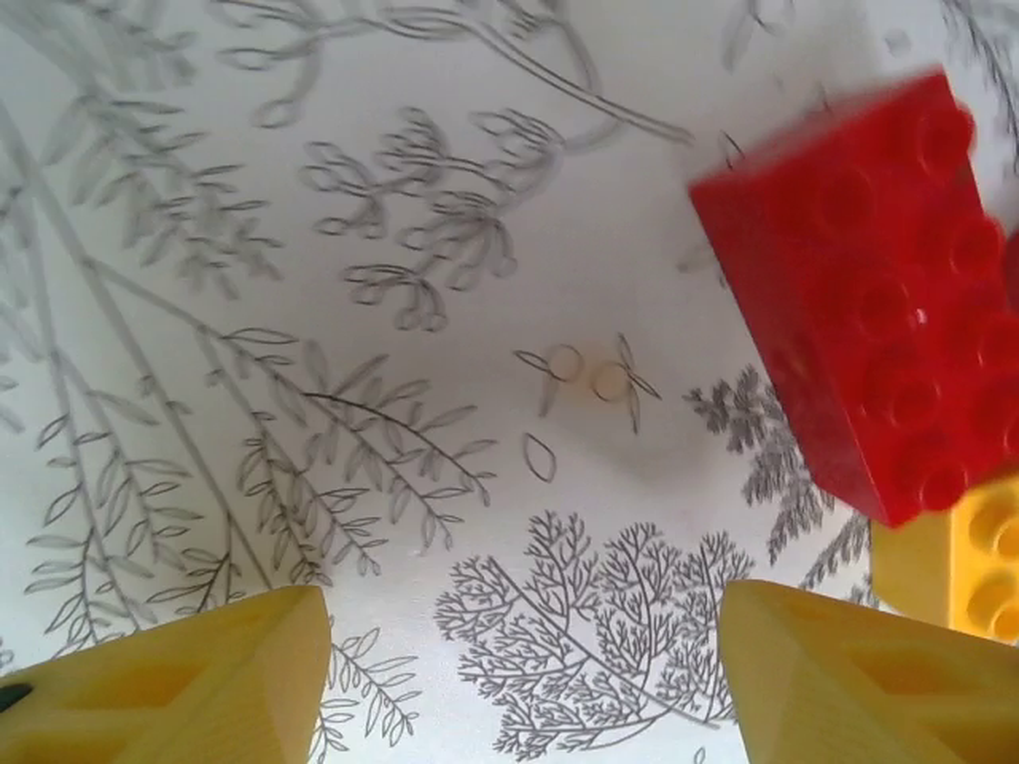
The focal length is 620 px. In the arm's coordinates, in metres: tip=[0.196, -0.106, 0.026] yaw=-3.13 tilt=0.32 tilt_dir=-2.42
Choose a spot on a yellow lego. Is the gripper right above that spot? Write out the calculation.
Yellow lego: pixel (956, 564)
Spot straight below the gripper: (504, 559)
Gap right in the image ≈ 0.074 m
Gap up in the image ≈ -0.002 m
Image right, in the arm's axes = (cos(yaw), sin(yaw)) = (cos(-3.13), sin(-3.13)) = (-1.000, -0.012)
Image up, in the arm's axes = (-sin(yaw), cos(yaw)) = (0.012, -1.000)
Move = gap right × image right + gap up × image up = 0.074 × (-1.000, -0.012) + (-0.002) × (0.012, -1.000) = (-0.074, 0.001) m
Goal = tip + move = (0.196, -0.106) + (-0.074, 0.001) = (0.122, -0.105) m
Distance to move = √((-0.074)² + 0.001²) = 0.074 m
Lined up (within 0.02 m)? 0.074 ≥ 0.02, so no
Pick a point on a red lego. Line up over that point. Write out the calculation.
Red lego: pixel (860, 304)
Spot straight below the gripper: (504, 559)
Gap right in the image ≈ 0.048 m
Gap up in the image ≈ 0.044 m
Image right, in the arm's axes = (cos(yaw), sin(yaw)) = (cos(-3.13), sin(-3.13)) = (-1.000, -0.012)
Image up, in the arm's axes = (-sin(yaw), cos(yaw)) = (0.012, -1.000)
Move = gap right × image right + gap up × image up = 0.048 × (-1.000, -0.012) + 0.044 × (0.012, -1.000) = (-0.047, -0.045) m
Goal = tip + move = (0.196, -0.106) + (-0.047, -0.045) = (0.149, -0.151) m
Distance to move = √((-0.047)² + (-0.045)²) = 0.065 m
Lined up already (within 0.02 m)? 0.065 ≥ 0.02, so no
